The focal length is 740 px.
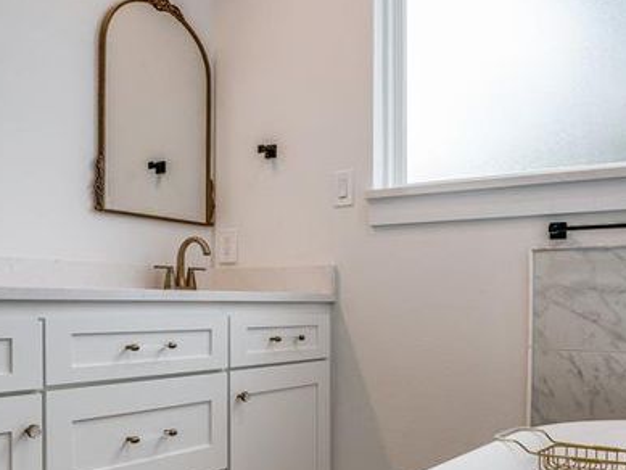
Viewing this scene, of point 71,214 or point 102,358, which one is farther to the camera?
point 71,214

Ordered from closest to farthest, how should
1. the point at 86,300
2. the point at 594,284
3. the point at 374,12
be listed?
the point at 86,300 < the point at 594,284 < the point at 374,12

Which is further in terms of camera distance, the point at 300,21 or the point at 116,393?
the point at 300,21

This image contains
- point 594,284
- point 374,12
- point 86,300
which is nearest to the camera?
point 86,300

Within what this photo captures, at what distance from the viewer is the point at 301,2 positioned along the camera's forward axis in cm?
255

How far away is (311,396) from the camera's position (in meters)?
2.24

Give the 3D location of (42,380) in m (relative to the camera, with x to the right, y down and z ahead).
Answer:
(-0.55, 0.30, 1.51)

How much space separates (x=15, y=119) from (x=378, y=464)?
1.46 meters

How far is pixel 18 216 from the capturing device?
81.1 inches

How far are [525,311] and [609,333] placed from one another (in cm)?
24

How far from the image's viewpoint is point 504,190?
210 centimetres

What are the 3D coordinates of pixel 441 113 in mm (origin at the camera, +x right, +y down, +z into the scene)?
(410, -379, 2369)

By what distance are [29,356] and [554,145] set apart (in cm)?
150

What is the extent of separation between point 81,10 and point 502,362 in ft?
5.26

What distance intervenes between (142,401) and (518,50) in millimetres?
1468

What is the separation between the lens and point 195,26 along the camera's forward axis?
267 centimetres

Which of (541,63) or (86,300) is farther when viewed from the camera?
(541,63)

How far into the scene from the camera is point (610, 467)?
147 centimetres

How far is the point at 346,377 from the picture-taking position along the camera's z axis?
7.75 ft

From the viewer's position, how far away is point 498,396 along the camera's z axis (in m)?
2.07

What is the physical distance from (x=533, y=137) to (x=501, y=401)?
775 millimetres

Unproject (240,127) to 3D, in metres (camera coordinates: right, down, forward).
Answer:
(-0.25, -0.37, 2.66)

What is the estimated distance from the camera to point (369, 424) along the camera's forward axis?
2.31m
